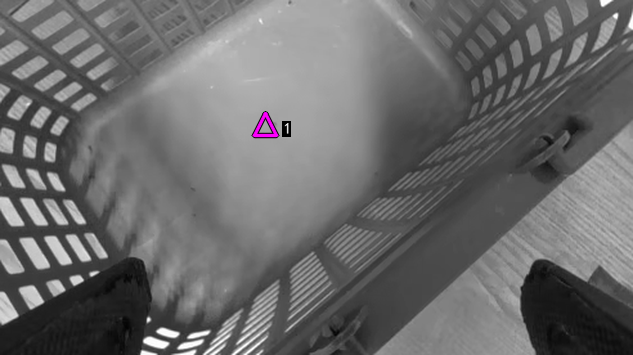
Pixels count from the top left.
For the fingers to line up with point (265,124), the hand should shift 63 mm left.
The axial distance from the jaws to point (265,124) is 294 mm.
